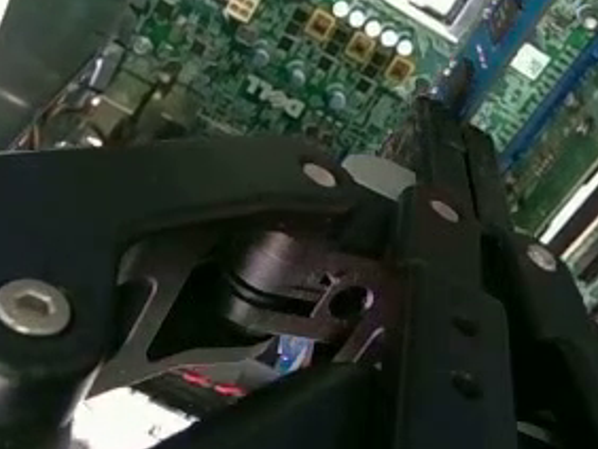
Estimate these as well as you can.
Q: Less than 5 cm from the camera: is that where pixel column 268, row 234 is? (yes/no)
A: no
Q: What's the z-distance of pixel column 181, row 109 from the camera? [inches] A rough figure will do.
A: about 14 in
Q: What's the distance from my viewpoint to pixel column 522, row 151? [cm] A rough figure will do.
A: about 34 cm
